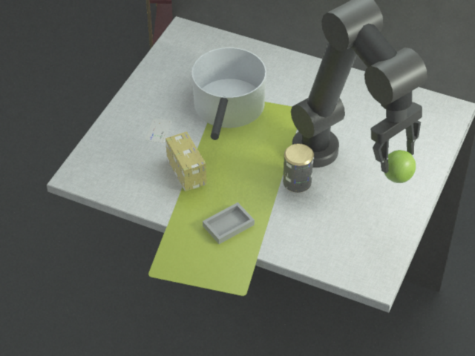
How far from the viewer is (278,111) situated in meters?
2.972

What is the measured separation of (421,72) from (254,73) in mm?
711

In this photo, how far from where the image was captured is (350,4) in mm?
2425

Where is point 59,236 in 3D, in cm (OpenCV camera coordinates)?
(-62.1, 20.3, 379.2)

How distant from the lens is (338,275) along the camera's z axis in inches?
102.11

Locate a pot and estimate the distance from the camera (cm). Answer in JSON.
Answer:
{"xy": [228, 81], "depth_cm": 304.9}

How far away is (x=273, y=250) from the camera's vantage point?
264.6cm

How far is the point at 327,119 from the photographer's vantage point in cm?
272.8

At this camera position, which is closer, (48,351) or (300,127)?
(300,127)

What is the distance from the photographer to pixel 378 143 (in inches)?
96.97

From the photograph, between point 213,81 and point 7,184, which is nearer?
point 213,81

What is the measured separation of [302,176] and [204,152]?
296 mm

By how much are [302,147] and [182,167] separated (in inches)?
11.97

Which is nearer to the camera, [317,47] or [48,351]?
[317,47]

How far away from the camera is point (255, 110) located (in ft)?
9.597

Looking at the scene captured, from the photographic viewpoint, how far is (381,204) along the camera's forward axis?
274.5 cm

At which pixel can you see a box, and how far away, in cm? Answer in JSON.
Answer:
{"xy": [185, 161], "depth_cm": 273.7}

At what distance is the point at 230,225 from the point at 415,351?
1.063m

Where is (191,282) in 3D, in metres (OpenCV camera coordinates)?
(-0.110, 0.248, 2.581)
